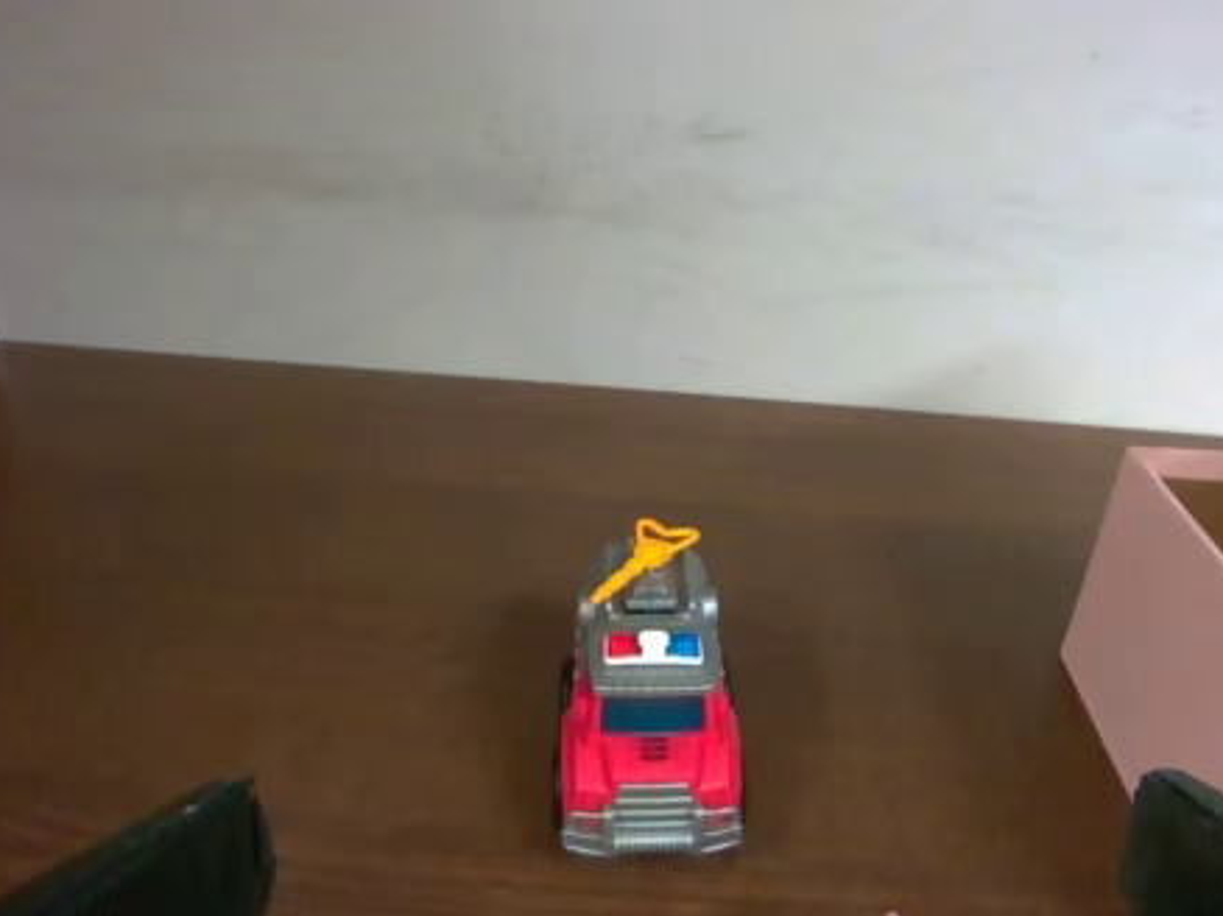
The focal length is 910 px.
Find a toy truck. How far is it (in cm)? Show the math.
Location: (649, 777)
Opposite edges: (650, 523), (650, 853)
Size in pixels = 853 - 523 = 330 px
Real size ≈ 10.7 cm
Depth = focal length × real size / size in pixels = 910 × 10.7 / 330 = 29.5 cm
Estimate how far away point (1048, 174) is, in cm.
55.0
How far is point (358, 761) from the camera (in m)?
0.325
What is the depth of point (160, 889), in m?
0.077
